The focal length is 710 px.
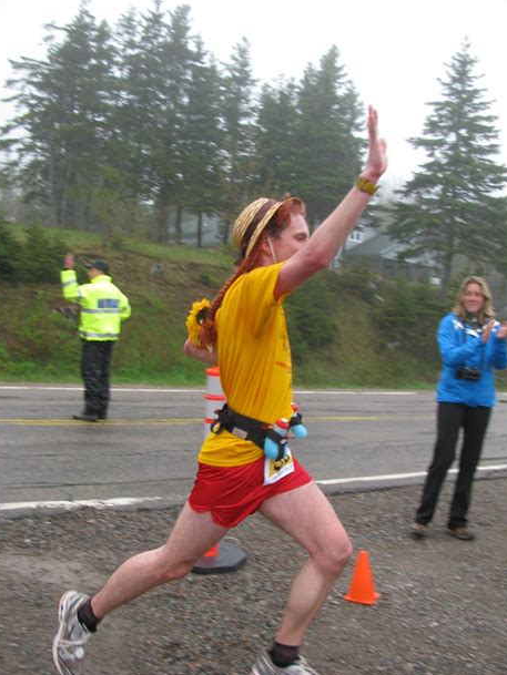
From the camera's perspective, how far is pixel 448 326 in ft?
19.0

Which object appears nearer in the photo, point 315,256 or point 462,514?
point 315,256

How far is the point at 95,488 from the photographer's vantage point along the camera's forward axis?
6.32 metres

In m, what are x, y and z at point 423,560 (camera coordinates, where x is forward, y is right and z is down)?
(5.22, 1.24, 1.63)

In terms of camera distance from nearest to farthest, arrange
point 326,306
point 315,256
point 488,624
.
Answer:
1. point 315,256
2. point 488,624
3. point 326,306

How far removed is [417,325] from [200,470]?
30721 millimetres

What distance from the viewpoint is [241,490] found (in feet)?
9.60

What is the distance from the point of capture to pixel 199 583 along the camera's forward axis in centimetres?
432

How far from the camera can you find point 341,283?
111 ft

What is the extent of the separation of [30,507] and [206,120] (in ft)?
115

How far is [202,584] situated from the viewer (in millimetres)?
4309

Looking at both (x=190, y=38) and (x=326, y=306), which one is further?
(x=190, y=38)

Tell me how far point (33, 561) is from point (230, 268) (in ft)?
78.3

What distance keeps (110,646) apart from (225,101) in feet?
130

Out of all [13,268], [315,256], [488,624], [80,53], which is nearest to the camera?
[315,256]

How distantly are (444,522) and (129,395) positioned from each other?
8.22 m

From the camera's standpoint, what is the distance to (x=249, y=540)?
5.17m

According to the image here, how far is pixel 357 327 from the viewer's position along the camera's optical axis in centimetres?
3145

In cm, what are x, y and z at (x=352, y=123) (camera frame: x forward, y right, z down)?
(3981, 551, -1196)

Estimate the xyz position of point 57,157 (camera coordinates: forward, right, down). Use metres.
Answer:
(36.49, -10.06, -9.21)

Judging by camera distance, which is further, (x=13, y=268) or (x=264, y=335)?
(x=13, y=268)

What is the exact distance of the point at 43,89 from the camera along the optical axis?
35.1 meters

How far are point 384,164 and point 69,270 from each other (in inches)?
305
